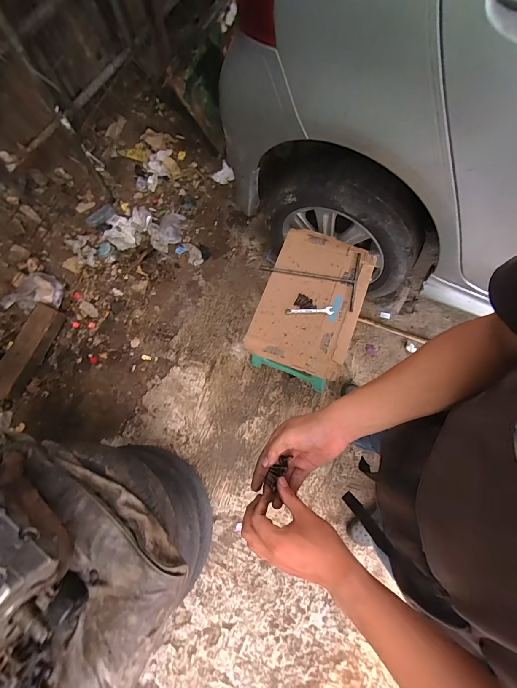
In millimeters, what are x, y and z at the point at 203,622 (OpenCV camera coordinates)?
(-193, 979, 1152)

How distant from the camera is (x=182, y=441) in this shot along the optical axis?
52.90 inches

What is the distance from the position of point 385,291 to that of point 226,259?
28.08 inches

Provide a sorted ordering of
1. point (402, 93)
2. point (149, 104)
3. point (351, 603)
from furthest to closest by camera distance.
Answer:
point (149, 104), point (402, 93), point (351, 603)

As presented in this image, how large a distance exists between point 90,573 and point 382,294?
4.094 feet

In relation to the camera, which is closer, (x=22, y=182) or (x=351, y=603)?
(x=351, y=603)

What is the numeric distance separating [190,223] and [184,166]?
297mm

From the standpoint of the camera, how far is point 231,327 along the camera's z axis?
4.759ft

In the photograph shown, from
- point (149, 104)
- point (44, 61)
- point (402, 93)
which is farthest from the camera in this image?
point (149, 104)

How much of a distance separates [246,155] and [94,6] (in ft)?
2.513

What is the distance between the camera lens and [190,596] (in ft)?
3.850

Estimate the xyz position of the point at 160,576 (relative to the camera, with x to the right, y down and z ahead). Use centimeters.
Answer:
(-21.3, 50.4, 71.2)

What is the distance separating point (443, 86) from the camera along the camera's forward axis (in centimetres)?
74.1

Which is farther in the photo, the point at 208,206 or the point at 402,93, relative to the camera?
the point at 208,206

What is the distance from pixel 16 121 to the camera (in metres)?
1.210

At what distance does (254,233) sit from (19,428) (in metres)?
1.312

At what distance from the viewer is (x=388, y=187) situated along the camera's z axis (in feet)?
3.113

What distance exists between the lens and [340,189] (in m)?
0.965

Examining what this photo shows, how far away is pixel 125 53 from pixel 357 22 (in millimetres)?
1101

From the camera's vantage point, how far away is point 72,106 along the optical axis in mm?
1258

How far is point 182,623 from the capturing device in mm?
1150

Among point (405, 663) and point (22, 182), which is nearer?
point (405, 663)

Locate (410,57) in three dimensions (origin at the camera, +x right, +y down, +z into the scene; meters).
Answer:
(0.314, -0.593, 0.678)
